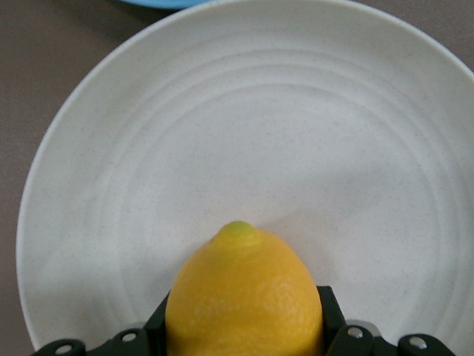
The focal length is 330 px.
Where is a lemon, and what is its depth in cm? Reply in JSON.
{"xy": [243, 309], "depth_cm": 10.9}
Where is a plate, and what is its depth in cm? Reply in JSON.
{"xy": [307, 117], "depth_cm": 16.4}
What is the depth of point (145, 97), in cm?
15.0
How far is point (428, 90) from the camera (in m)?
0.150
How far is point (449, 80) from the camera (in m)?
0.142
